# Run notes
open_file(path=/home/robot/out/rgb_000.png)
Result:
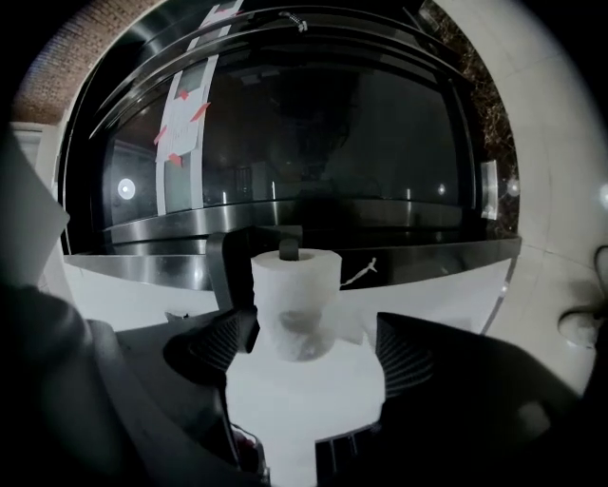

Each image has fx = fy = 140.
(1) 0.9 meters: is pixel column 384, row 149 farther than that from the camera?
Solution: no
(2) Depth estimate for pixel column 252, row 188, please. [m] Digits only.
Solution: 0.430
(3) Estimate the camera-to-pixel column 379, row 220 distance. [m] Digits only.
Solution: 0.454
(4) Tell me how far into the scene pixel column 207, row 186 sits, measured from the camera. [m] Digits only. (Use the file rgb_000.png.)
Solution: 0.424
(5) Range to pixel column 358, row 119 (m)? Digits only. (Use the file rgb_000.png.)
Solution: 0.383
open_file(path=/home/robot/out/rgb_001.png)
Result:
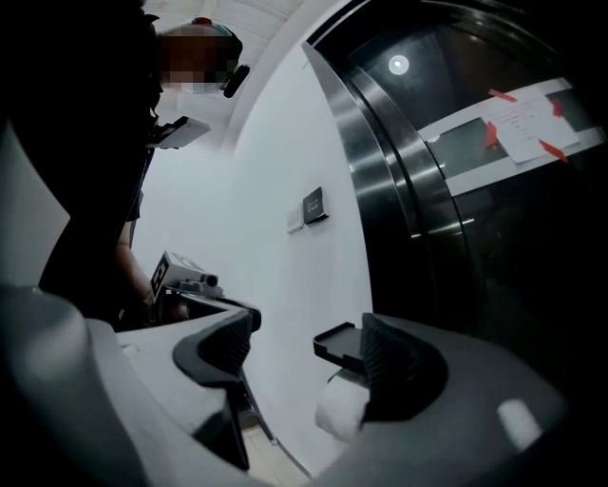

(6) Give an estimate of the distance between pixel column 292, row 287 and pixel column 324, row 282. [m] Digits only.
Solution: 0.137
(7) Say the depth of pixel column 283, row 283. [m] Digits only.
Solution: 0.499
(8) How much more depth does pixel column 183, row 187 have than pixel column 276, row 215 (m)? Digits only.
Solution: 0.963
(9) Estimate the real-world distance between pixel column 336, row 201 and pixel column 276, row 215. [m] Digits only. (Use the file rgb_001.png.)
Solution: 0.319
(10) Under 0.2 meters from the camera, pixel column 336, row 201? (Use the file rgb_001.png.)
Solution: no
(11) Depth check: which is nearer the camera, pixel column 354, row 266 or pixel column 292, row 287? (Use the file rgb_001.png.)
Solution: pixel column 354, row 266
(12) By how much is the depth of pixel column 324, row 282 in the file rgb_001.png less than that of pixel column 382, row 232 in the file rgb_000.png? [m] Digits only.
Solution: 0.099
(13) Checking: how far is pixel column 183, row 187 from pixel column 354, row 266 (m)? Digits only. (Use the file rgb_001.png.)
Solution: 2.333
